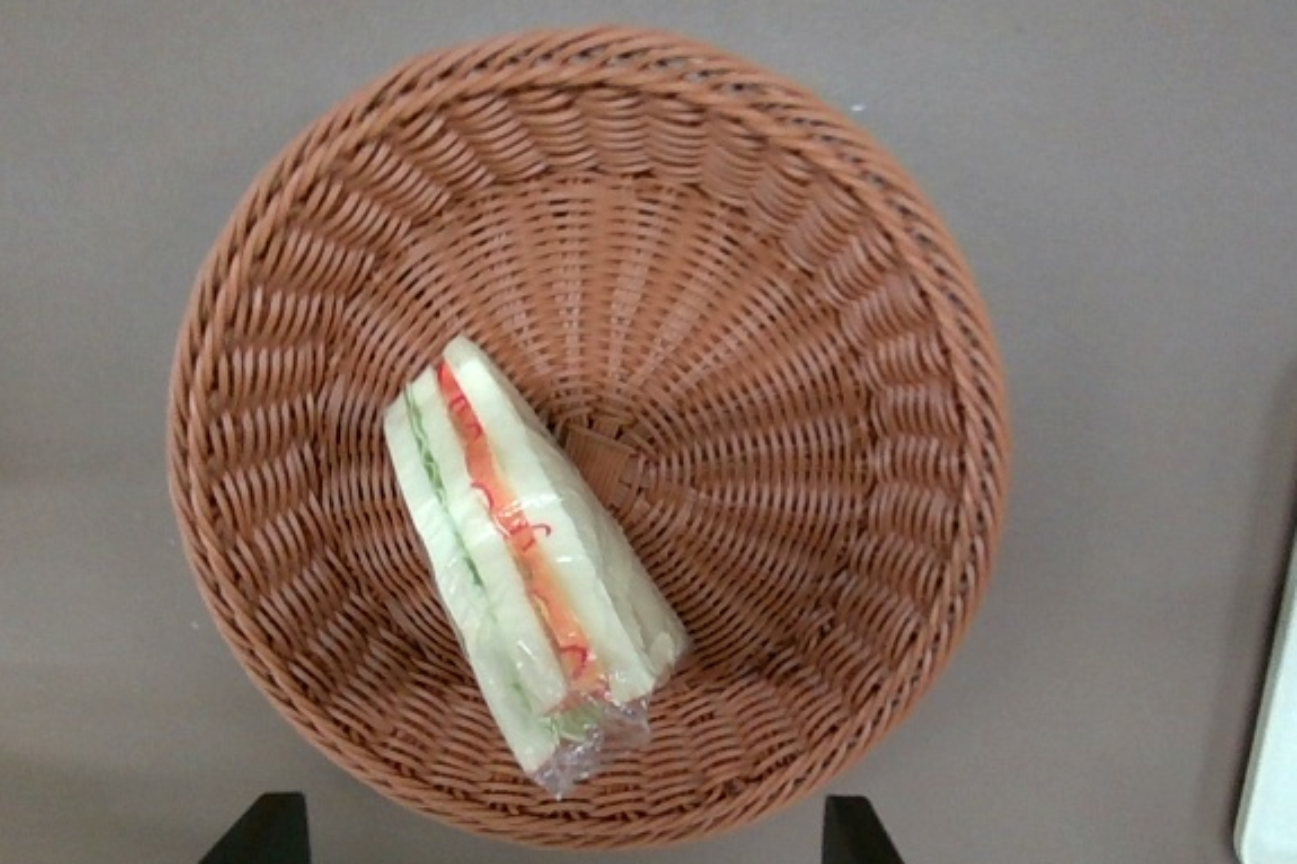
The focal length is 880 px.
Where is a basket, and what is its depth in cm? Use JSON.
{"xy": [858, 404], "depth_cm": 33.7}
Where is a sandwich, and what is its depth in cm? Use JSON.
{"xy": [517, 551], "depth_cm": 27.2}
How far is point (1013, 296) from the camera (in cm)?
33.7
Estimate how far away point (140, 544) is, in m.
0.372
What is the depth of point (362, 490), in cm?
35.1
